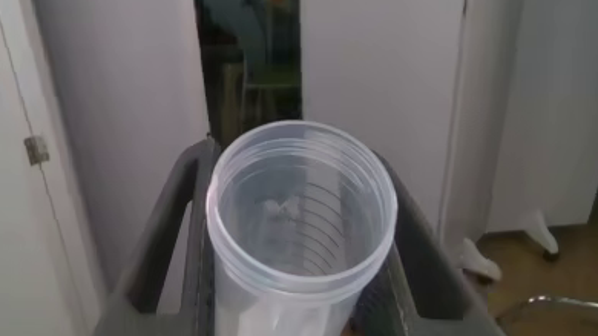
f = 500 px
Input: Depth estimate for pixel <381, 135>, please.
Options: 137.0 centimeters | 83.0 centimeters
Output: 137.0 centimeters
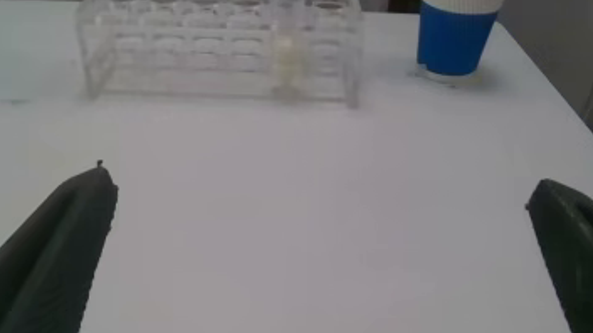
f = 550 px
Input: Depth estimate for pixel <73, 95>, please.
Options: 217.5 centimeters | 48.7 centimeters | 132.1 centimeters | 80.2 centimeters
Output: 48.7 centimeters
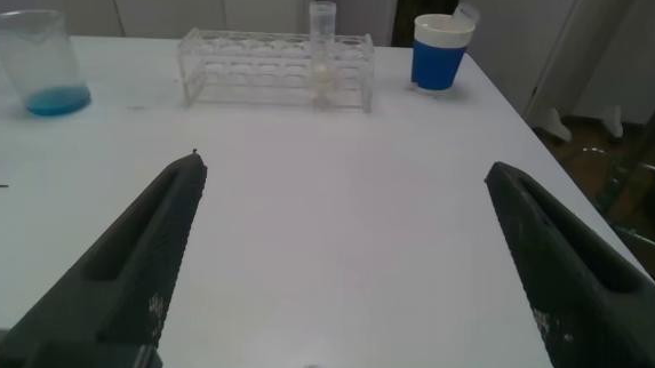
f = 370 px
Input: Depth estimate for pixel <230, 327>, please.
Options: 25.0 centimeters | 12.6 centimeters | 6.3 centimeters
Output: 25.0 centimeters
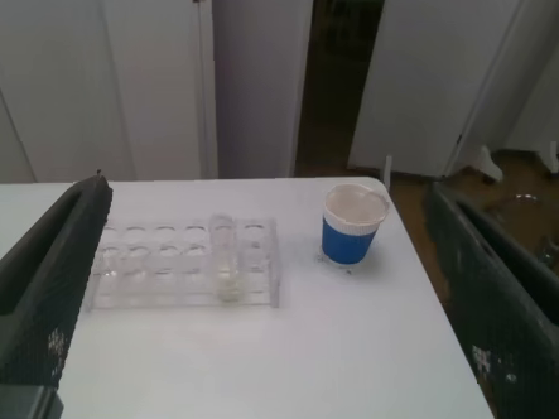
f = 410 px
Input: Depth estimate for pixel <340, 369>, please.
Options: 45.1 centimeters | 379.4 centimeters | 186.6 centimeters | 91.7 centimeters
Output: 45.1 centimeters
